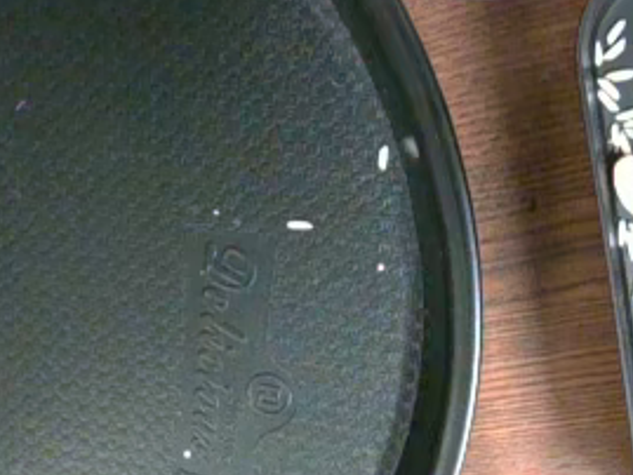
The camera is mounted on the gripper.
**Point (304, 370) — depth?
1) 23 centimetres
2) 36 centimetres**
1)

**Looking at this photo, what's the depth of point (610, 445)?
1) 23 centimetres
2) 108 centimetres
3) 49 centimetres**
1)

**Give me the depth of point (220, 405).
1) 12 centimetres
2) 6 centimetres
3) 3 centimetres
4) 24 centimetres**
4)

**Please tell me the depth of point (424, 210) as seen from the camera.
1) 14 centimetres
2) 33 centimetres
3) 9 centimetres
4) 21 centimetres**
4)

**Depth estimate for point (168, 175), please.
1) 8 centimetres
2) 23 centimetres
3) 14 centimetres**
2)

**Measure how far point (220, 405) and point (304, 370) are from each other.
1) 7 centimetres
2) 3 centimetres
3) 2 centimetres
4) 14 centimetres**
2)

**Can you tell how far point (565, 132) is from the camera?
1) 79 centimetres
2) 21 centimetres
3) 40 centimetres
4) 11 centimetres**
2)

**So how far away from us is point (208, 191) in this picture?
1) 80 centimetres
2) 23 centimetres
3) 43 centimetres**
2)

